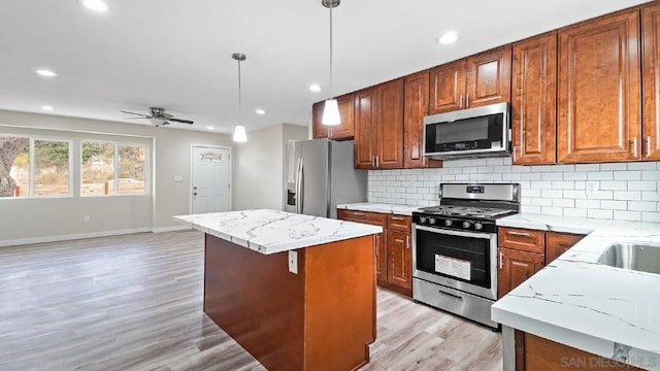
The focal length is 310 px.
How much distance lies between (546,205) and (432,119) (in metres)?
1.27

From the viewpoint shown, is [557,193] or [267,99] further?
[267,99]

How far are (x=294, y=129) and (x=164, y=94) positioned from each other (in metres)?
2.80

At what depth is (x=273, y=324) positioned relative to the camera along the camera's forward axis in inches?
79.6

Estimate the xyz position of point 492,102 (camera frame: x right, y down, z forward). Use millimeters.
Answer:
(1443, -738, 2766)

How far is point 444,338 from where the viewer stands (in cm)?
239

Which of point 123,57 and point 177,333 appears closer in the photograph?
point 177,333

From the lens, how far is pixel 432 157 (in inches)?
126

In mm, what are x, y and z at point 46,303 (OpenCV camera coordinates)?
(-2778, 1159, 3055)

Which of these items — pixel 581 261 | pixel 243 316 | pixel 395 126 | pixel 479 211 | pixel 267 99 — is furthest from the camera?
pixel 267 99

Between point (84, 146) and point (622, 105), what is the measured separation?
320 inches

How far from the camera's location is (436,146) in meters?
3.08

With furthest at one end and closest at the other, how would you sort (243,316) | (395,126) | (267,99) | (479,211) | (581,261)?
(267,99), (395,126), (479,211), (243,316), (581,261)

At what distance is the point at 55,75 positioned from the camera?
350 centimetres

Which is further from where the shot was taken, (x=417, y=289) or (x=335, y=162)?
(x=335, y=162)

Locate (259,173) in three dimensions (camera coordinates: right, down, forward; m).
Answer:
(-1.63, -0.27, 7.16)

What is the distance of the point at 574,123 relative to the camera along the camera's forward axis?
234cm

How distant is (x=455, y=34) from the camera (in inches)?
97.8

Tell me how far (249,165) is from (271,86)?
3981 millimetres

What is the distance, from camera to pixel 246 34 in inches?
98.9

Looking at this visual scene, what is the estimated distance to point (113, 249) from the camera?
527 centimetres

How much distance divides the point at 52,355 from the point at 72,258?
10.6 ft

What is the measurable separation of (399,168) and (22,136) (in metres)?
6.77
